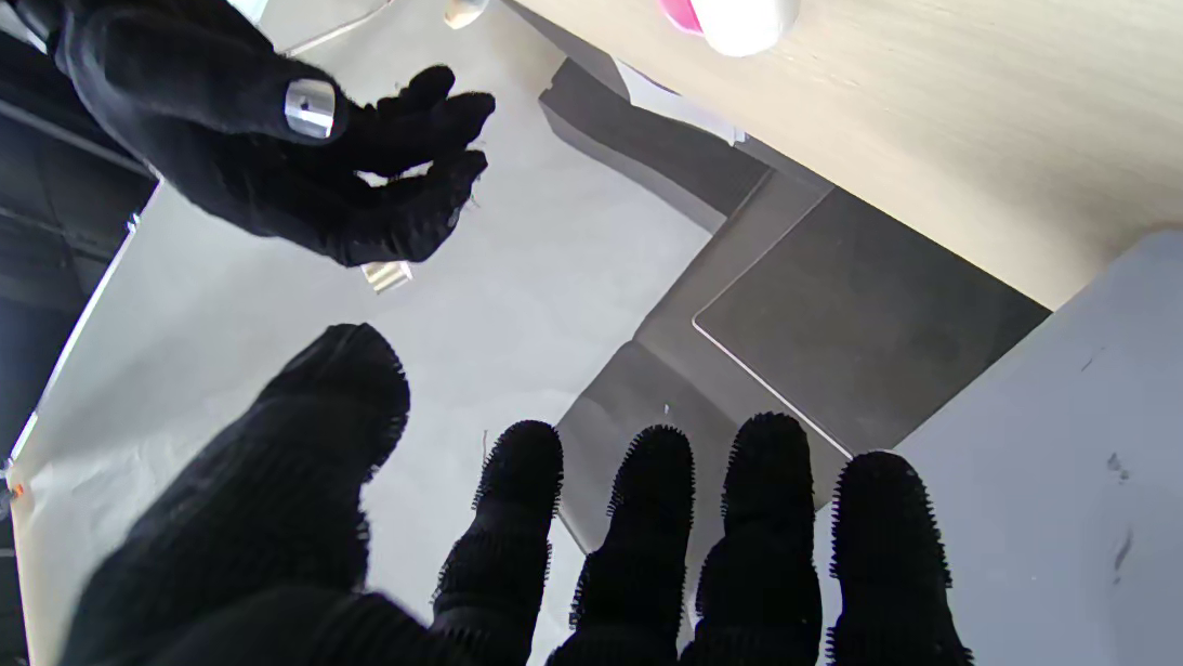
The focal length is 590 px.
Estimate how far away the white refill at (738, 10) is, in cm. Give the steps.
Actual size: about 4.5 cm
Edge pixels: (695, 10), (798, 10)
Apparent size = 798 - 695 = 103 px
Depth = focal length * actual size / apparent size = 590 * 4.5 / 103 = 25.8 cm
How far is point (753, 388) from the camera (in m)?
0.506
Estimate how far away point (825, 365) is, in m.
0.487
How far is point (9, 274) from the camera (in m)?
3.376
